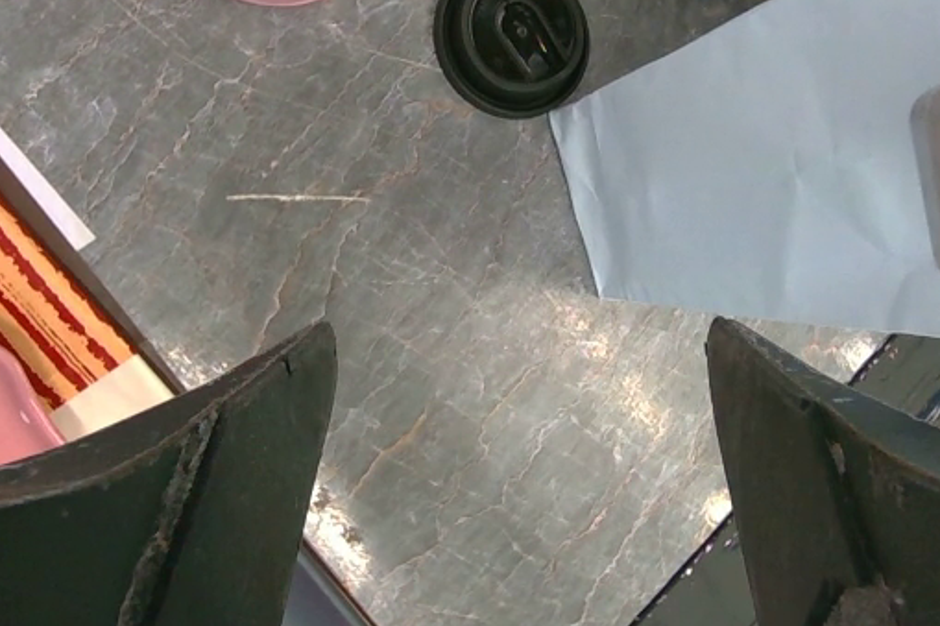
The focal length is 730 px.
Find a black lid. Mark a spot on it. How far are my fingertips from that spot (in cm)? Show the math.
Where the fingertips would meet: pixel (519, 334), depth ~ 14.9 cm
Black lid: pixel (510, 24), depth ~ 38.9 cm
Forward = object depth - fingertip depth = 38.9 - 14.9 = 24.0 cm
Right of the fingertips ~ -0.7 cm
Down from the fingertips ~ -13.6 cm
Distance = sqrt(forward**2 + right**2 + down**2) = sqrt(24.0**2 + (-0.7)**2 + (-13.6)**2) = 27.6 cm
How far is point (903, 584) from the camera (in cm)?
7.1
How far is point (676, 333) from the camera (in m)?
0.442
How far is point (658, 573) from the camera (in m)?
0.436
